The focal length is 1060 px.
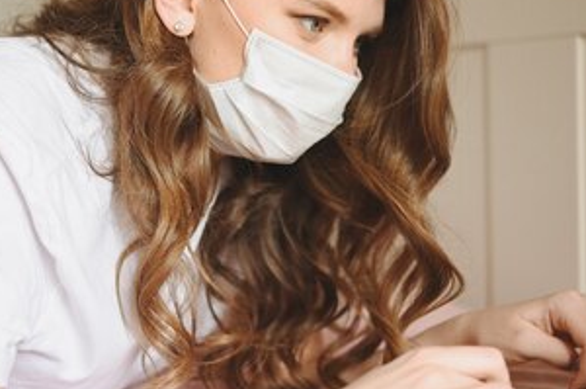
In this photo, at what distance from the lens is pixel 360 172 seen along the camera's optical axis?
1.17 m

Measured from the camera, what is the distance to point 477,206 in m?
1.62

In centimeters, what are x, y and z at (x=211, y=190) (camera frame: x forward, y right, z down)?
(112, -9, 0)

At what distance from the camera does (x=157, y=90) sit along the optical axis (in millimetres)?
951

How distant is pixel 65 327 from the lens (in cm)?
92

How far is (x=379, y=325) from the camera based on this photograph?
1.18 metres

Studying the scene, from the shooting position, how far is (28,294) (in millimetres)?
807

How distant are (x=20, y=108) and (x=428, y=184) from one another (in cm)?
51

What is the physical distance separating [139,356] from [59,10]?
36 cm

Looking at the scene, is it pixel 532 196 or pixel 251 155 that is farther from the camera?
pixel 532 196

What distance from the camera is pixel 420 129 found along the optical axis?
1144 millimetres

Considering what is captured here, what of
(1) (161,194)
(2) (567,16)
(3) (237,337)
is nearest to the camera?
(1) (161,194)

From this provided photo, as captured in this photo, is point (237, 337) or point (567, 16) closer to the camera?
point (237, 337)

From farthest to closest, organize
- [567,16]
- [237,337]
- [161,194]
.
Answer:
[567,16], [237,337], [161,194]

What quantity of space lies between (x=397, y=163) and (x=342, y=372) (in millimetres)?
244

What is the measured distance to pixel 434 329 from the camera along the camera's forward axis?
1.17 meters

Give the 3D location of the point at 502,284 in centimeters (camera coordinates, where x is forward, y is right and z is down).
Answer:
(158, 31, 13)

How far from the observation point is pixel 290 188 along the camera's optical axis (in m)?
1.25

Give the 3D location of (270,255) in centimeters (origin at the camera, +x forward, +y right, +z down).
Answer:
(123, -3, 7)

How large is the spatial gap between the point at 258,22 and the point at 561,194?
2.23ft

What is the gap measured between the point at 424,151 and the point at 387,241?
119 millimetres

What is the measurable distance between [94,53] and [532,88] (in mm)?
739

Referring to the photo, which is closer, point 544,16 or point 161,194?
point 161,194
